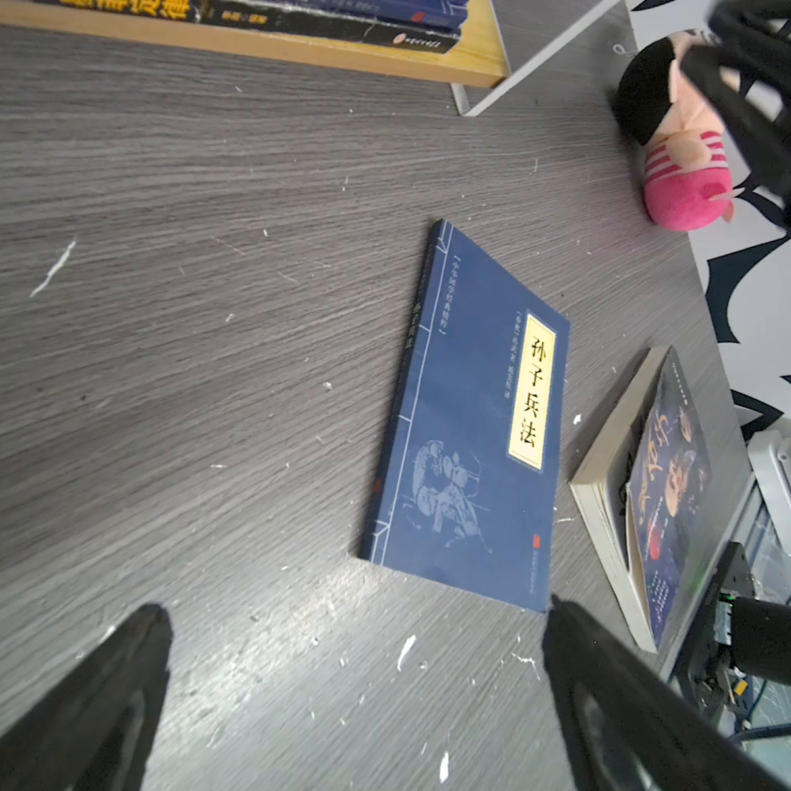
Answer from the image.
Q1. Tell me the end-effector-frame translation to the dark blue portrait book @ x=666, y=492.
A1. Right: 0.269 m, then down: 0.163 m, then forward: 0.232 m

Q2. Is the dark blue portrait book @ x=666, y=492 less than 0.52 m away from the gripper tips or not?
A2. Yes

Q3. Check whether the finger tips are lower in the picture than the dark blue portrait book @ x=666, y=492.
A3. Yes

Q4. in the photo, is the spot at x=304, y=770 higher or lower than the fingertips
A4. Lower

